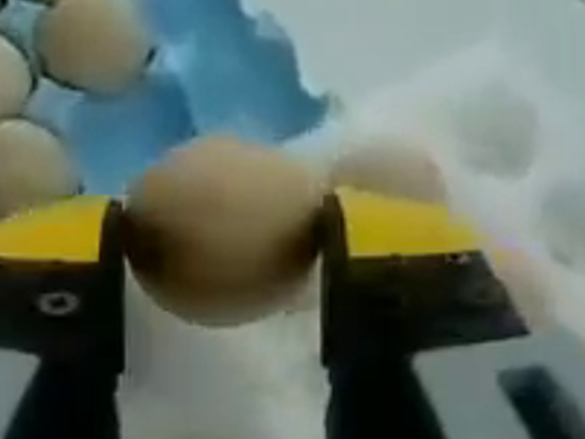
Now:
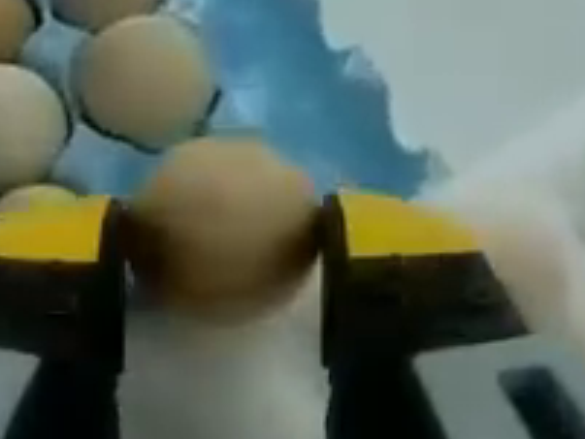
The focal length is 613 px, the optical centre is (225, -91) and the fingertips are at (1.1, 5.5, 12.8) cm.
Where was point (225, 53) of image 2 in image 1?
[159, 20]
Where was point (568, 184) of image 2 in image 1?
[457, 122]
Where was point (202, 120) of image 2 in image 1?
[140, 72]
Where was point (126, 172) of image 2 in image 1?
[86, 117]
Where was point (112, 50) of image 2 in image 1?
[66, 20]
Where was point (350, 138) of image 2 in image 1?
[266, 86]
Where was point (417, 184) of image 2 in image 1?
[321, 120]
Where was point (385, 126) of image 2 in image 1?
[294, 75]
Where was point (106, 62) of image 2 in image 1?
[62, 30]
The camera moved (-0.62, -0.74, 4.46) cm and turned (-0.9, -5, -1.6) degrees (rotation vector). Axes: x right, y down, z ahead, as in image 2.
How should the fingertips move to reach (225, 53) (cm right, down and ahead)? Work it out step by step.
In image 1: (159, 20)
Lens distortion: small
Without the rotation = (159, 20) rotated by (0.9, 5, 1.6) degrees = (210, 8)
Disparity in y = 8 - 53 = -45 px
Pixels from centre = 8 - (-91) = 99 px
Depth = (focal length * move down - pixels from centre * move ahead) / disparity = (613 * (-0.74) - 99 * 4.46) / (-45) = (-453.62 - 441.54) / (-45) = -895.16 / (-45) = 19.9 cm
Right of the camera = (x - centre x) * depth / focal length = (225 - 225) * 19.9 / 613 = 0.0 cm
Down from the camera = (y - centre y) * depth / focal length = (53 - (-91)) * 19.9 / 613 = 4.7 cm
Offset = (right, down, depth) - fingertips = (0.0, 4.7, 19.9) - (1.1, 5.5, 12.8) = (-1.1, -0.8, 7.1) cm
Between the fingers? no
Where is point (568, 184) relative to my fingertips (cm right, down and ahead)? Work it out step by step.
In image 1: (457, 122)
Lens distortion: too large to triangulate
Depth by eye ≈ 15.3 cm
Right of the camera ≈ 10.6 cm
Down from the camera ≈ 8.5 cm
Offset = (right, down, depth) - fingertips = (10.6, 8.5, 15.3) - (1.1, 5.5, 12.8) = (9.5, 3.0, 2.5) cm
Between the fingers? no
